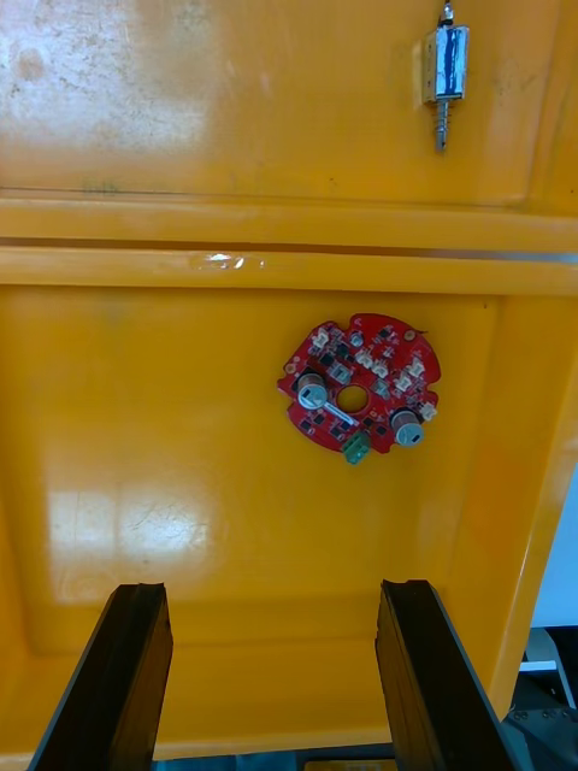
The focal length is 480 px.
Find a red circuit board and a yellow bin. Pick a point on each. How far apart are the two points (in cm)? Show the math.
Red circuit board: at (400, 349), depth ≈ 26.7 cm
Yellow bin: at (165, 218), depth ≈ 19.2 cm
Gap in the image plane ≈ 12.5 cm
Depth gap = 26.7 - 19.2 = 7.5 cm
Distance = √(gap in the image plane² + depth gap²) = √(12.5² + 7.5²) = 14.6 cm
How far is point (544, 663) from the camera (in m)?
0.652
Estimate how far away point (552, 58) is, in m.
0.236
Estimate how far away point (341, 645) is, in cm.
34.8
